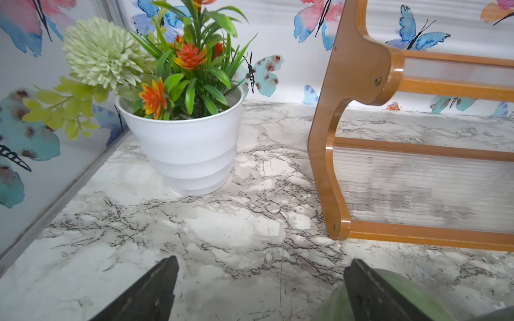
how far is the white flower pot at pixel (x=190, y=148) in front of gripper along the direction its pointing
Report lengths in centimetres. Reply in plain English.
The white flower pot at pixel (x=190, y=148) is 10.2 cm ahead.
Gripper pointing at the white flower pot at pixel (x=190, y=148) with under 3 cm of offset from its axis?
Nope.
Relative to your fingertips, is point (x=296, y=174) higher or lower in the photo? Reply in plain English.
In the photo, point (x=296, y=174) appears higher than the fingertips.
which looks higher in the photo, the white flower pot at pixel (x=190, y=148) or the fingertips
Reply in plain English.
In the photo, the white flower pot at pixel (x=190, y=148) appears higher than the fingertips.
